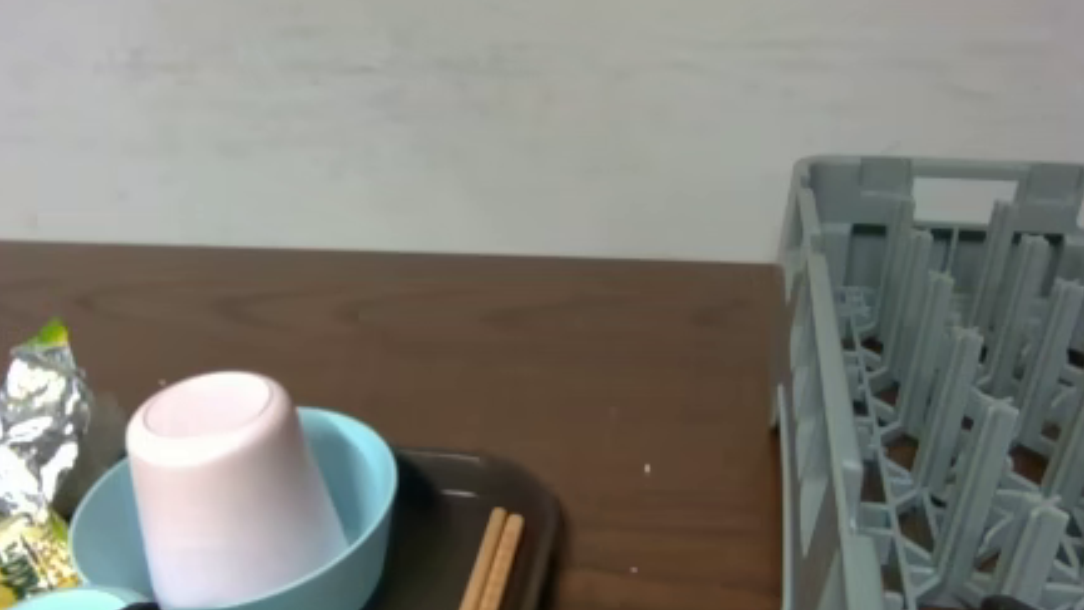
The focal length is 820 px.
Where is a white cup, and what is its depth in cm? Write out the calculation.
Pixel: (234, 498)
Endpoints: (187, 379), (259, 596)
Size in the image = √((259 - 187)² + (596 - 379)²) = 229 px
True size ≈ 8.3 cm
Distance from the camera = focal length × true size / size in the image = 820 × 8.3 / 229 = 29.7 cm
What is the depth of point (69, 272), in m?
0.632
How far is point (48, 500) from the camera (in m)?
0.340
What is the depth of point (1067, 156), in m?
0.528
